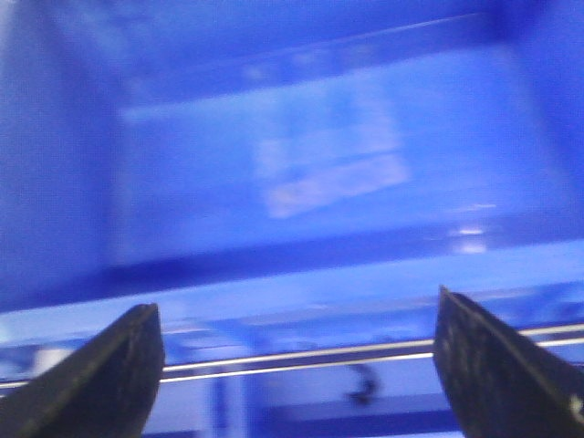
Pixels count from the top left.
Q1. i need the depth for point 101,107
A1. about 441 mm

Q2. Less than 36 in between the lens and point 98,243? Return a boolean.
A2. true

